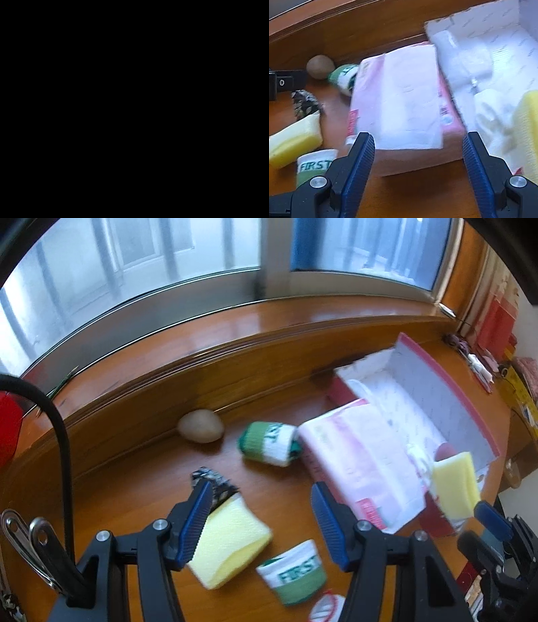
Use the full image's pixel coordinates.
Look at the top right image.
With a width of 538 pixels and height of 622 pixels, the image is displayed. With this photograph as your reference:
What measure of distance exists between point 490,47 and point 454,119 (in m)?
0.17

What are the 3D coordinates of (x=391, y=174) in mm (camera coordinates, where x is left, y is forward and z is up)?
(13, 238, -70)

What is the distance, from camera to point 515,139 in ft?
0.67

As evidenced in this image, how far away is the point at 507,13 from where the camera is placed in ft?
1.04

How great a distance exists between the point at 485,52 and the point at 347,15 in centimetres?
21.9

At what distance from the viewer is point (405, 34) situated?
0.37 metres

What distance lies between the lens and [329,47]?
0.37 m

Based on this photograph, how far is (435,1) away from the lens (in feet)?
1.09

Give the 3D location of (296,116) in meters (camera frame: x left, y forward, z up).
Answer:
(0.169, 0.337, -0.016)

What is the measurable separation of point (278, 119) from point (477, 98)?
0.31m

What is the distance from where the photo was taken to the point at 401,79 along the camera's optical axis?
23.2cm

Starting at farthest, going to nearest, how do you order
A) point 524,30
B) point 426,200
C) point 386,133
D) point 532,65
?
point 524,30, point 532,65, point 426,200, point 386,133

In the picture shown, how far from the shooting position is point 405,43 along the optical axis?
37.5 cm

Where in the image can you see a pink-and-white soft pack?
[397, 104]

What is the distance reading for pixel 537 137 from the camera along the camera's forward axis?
0.14 metres

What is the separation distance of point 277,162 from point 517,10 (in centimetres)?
41.7

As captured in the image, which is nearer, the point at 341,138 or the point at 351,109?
the point at 351,109

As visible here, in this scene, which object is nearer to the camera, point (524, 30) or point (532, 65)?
point (532, 65)
